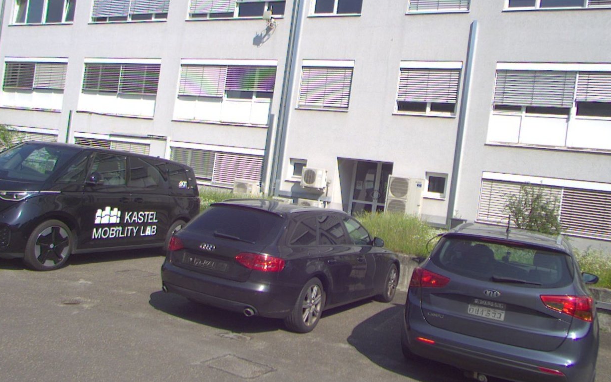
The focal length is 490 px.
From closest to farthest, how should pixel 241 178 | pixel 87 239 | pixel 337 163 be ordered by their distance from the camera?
1. pixel 87 239
2. pixel 337 163
3. pixel 241 178

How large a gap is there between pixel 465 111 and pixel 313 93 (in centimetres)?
510

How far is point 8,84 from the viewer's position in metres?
23.9

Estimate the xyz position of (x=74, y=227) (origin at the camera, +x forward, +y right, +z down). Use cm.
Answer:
(769, -357, 55)

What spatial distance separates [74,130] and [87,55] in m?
3.12

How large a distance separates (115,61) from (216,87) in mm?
5198

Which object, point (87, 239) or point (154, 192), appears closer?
point (87, 239)

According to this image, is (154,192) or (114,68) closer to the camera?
(154,192)

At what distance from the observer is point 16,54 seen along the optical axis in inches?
918

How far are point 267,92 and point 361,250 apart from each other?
11.4 m

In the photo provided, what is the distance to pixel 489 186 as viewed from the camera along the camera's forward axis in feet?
46.2

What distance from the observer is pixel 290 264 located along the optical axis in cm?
522

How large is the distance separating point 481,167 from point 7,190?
11.7 m

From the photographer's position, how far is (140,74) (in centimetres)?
2449

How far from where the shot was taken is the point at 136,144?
65.3ft

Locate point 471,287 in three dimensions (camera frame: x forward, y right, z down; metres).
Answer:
(4.22, 1.44, 0.81)

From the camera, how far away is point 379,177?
677 inches

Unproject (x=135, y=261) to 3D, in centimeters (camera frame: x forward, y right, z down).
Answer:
(894, -307, 123)

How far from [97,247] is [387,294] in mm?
4752

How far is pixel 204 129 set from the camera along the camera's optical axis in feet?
60.5

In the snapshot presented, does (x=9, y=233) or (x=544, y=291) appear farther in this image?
(x=9, y=233)

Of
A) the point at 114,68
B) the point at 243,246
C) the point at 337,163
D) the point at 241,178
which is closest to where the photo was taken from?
the point at 243,246

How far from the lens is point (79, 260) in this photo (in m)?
8.42
